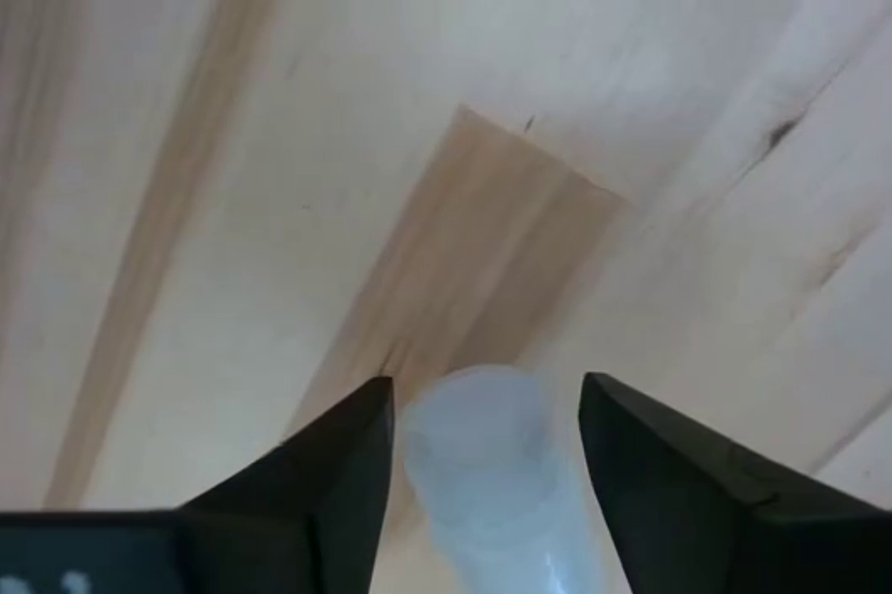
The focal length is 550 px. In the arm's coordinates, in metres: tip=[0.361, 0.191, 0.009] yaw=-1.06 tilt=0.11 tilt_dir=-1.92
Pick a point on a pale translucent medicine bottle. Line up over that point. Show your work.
Pale translucent medicine bottle: at (480, 458)
Going straight down, the gripper lands at: (479, 366)
Gap right in the image: about -0.002 m
Gap up in the image: about -0.015 m
Image right, in the arm's axes = (cos(yaw), sin(yaw)) = (cos(-1.06), sin(-1.06)) = (0.489, -0.872)
Image up, in the arm's axes = (-sin(yaw), cos(yaw)) = (0.872, 0.489)
Move = gap right * image right + gap up * image up = -0.002 * (0.489, -0.872) + (-0.015) * (0.872, 0.489) = (-0.014, -0.006) m
Goal = tip + move = (0.361, 0.191) + (-0.014, -0.006) = (0.347, 0.185) m
Distance to move = sqrt((-0.014)^2 + (-0.006)^2) = 0.015 m
Lined up already (within 0.02 m)? 0.015 < 0.02, so yes
